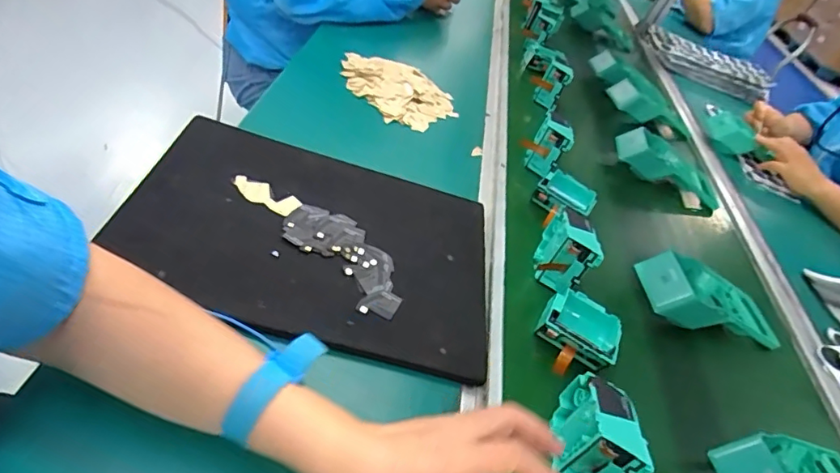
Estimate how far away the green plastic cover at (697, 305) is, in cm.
62.4
